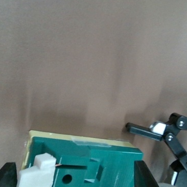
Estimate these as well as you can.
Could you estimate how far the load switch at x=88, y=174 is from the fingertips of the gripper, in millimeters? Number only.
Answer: 27
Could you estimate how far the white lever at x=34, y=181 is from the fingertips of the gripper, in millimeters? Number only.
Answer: 35
